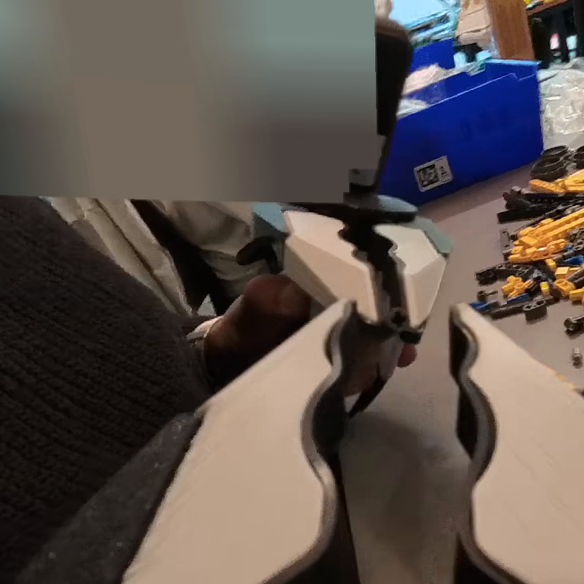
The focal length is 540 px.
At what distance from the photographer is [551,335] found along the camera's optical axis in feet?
1.013

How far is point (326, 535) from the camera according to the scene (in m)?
0.070

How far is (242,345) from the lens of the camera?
0.294 m

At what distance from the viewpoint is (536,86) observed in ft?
1.941

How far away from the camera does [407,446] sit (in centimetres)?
28.0

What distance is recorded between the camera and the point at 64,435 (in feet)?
0.607

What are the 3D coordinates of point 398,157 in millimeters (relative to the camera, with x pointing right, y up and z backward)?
(128, 151, -631)

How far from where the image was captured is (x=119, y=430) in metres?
0.204

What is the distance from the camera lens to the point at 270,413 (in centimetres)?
9.6

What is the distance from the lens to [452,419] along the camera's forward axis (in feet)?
0.927

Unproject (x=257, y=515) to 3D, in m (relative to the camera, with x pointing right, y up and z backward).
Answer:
(-0.004, -0.032, -0.075)
